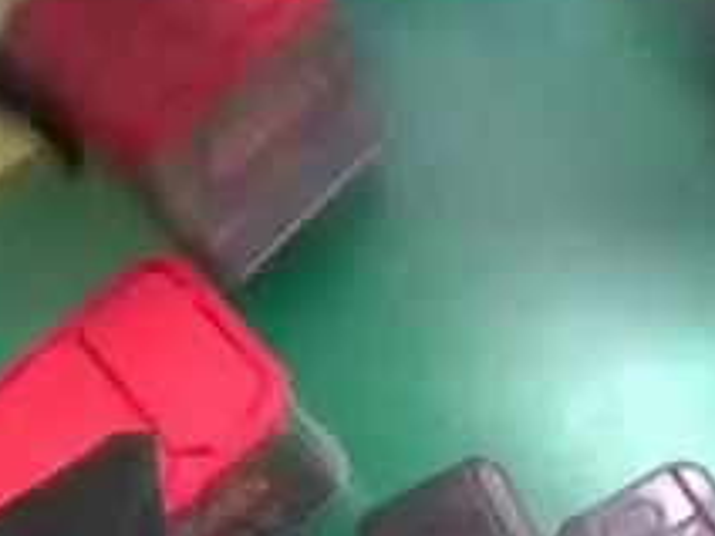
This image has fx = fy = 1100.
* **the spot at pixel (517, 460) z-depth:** 11.2 inches.
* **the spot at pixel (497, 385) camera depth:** 11.5 inches.
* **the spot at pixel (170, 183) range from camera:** 9.1 inches.
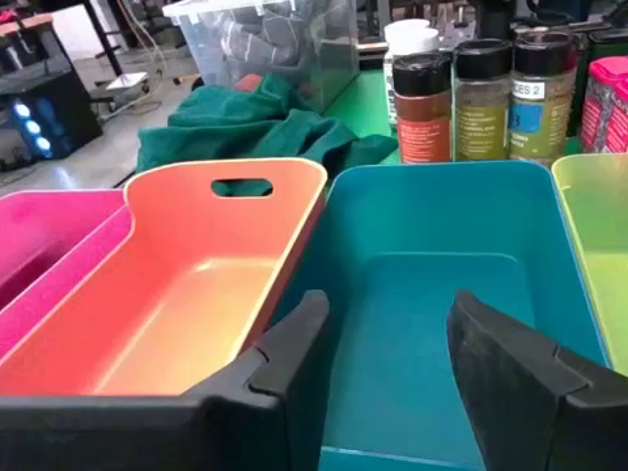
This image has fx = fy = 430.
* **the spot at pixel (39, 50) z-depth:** 106.5 inches.
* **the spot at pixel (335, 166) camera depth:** 15.6 inches.
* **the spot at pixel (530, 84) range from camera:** 12.0 inches.
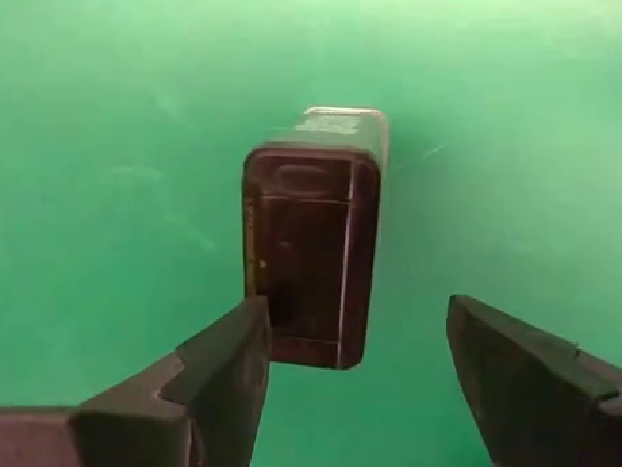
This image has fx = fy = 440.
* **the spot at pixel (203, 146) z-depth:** 7.1 inches.
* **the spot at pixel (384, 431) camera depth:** 9.3 inches.
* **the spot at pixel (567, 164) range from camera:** 7.0 inches.
